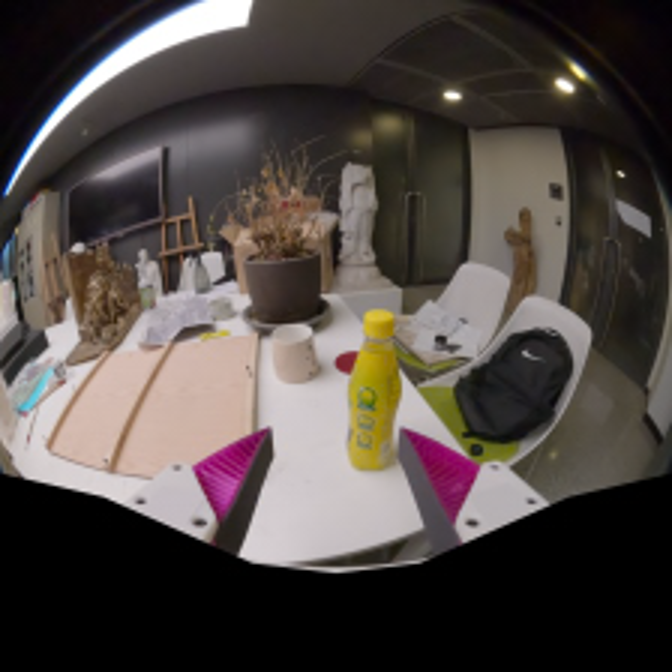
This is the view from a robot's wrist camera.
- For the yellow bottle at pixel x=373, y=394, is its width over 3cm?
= yes
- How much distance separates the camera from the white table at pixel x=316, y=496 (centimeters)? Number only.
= 30.2
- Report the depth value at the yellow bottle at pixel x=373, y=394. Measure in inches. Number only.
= 10.8
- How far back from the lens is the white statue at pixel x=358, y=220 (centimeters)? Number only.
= 232.6
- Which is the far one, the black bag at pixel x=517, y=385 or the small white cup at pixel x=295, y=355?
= black bag
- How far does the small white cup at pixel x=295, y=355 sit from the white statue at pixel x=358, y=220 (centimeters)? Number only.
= 216.4
